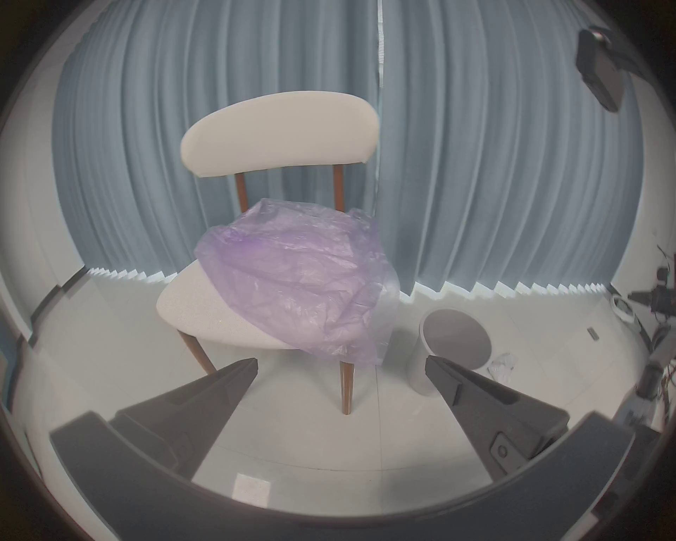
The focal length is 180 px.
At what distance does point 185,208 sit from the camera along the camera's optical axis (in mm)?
703

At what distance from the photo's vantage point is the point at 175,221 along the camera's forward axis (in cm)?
75.2

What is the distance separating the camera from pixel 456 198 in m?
0.63

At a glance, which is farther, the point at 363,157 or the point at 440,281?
the point at 440,281

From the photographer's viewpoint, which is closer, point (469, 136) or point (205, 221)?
point (469, 136)

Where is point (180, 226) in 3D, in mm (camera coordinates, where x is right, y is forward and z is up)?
(-823, 752, 232)

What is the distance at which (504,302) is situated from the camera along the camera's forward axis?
803 millimetres

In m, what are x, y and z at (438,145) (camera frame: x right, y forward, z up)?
(0.354, 0.509, 0.438)

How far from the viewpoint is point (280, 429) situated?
1.380 feet

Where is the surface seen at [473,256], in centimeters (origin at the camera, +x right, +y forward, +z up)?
(67.5, 77.9, 7.3)

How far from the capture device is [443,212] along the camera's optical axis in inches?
27.30

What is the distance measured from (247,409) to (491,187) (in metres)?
1.25

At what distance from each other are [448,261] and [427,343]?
41.3 cm

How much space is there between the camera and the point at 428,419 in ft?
1.41

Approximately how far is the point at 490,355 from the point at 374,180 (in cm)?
64.6

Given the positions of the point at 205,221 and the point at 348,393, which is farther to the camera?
the point at 205,221

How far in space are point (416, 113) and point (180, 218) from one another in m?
1.14

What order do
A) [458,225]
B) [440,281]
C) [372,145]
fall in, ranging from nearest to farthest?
[372,145] < [458,225] < [440,281]

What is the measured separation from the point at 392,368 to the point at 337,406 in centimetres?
23.5

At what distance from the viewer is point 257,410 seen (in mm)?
463

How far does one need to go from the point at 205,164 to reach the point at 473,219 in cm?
102.4

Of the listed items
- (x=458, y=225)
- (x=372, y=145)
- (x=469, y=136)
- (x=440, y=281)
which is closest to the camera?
(x=372, y=145)

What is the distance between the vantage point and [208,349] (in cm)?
62.2
